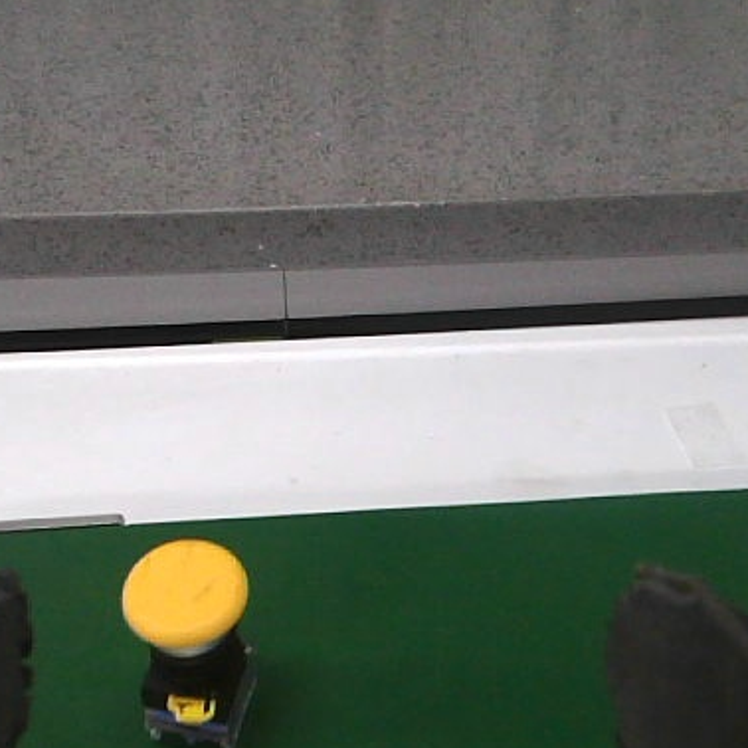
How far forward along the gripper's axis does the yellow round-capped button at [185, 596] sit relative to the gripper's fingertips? Something like 0.166 m.
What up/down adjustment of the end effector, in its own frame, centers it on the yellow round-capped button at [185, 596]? Go 0.086 m down.
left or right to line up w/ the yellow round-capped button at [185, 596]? My answer: left.
